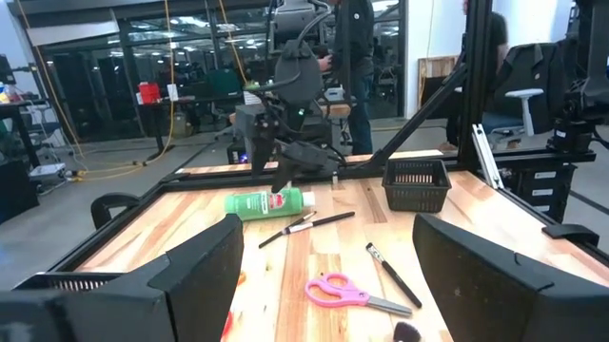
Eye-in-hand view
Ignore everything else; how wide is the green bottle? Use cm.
4.6cm or so.
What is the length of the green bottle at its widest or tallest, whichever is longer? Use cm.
Best guess, 16.2cm.
